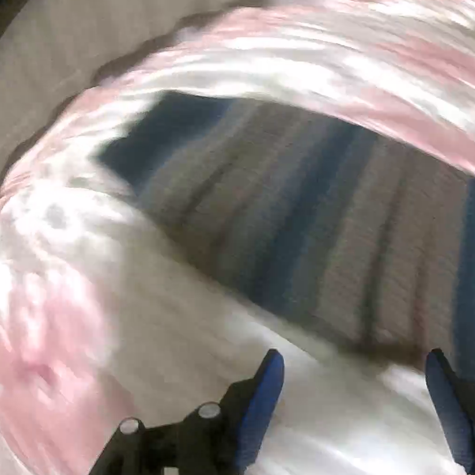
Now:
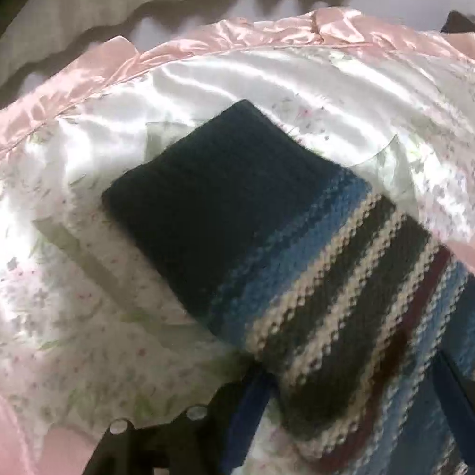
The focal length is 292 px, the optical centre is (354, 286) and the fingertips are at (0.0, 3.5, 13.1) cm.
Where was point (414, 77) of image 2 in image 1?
[299, 30]
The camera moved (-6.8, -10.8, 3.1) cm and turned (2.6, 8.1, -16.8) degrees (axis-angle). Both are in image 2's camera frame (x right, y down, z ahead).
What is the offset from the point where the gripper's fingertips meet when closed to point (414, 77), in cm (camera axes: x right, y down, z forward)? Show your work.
Match in image 1: (299, 30)
Lens distortion: significant, but it mostly cancels in the depth
Without the rotation = (299, 30) rotated by (-2.6, -8.1, 16.8) degrees = (333, 37)
Parallax in x = 333 - 414 = -81 px
Pixels from centre = 333 - 354 = -21 px
Depth = (focal length * move right - pixels from centre * move ahead) / parallax = (292 * (-6.8) - (-21) * 3.1) / (-81) = (-1985.6 - (-65.1)) / (-81) = -1920.5 / (-81) = 23.7 cm
Right of the camera: about 6.2 cm
Down from the camera: about -21.3 cm
Offset = (right, down, depth) - fingertips = (6.2, -21.3, 23.7) - (0.0, 3.5, 13.1) = (6.2, -24.8, 10.6) cm
If I closed now, would that point be between the fingertips? no
